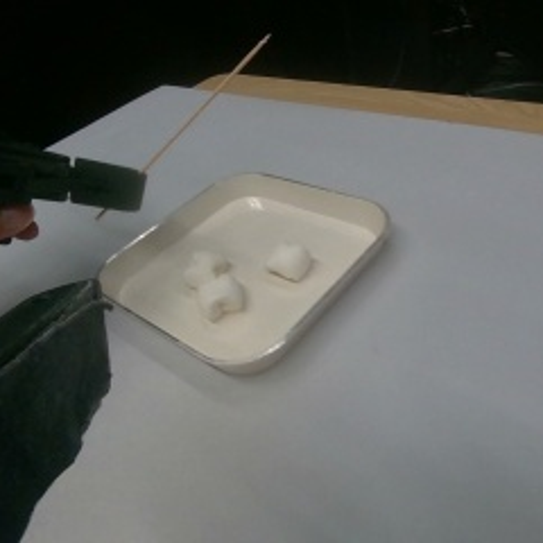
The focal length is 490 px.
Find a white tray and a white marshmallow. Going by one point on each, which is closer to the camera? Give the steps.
White tray: at (259, 209), depth: about 36.8 cm
White marshmallow: at (290, 261), depth: about 29.4 cm
Compare the depths: 29.4 < 36.8
Closer: white marshmallow
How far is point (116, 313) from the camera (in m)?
0.309
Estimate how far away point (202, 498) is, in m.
0.208
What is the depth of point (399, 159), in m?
0.388
